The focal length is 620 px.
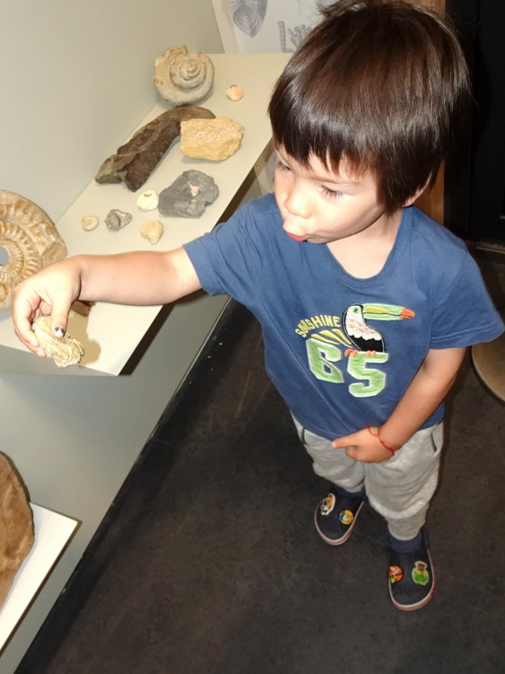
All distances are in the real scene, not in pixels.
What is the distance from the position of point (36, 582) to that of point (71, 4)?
110 centimetres

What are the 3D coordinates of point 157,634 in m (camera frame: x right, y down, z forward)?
(-0.23, 0.71, 1.51)

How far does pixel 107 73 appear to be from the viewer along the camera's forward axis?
4.33ft

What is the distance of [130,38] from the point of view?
1.36 meters

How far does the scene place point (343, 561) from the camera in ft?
5.06

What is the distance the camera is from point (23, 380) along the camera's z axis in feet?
4.23

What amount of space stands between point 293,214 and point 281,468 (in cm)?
112

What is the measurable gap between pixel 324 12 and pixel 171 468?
1.29m

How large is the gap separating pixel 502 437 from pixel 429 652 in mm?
553

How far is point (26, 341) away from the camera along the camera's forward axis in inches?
27.9

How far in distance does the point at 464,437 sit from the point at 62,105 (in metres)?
1.26

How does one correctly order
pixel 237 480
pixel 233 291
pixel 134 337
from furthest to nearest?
pixel 237 480 → pixel 134 337 → pixel 233 291

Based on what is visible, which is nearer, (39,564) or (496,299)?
(39,564)

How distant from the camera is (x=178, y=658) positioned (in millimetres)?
1467

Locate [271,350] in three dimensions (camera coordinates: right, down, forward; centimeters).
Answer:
(3, 2, 105)

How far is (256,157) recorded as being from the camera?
4.33 feet

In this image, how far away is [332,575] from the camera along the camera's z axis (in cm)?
152

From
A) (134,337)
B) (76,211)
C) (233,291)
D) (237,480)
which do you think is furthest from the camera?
(237,480)

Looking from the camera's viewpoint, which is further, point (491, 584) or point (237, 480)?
point (237, 480)

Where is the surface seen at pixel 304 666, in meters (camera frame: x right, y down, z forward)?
(0.11, 0.73, 1.42)

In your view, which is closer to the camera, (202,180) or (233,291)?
(233,291)

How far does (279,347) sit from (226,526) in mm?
788

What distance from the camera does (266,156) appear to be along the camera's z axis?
173 cm
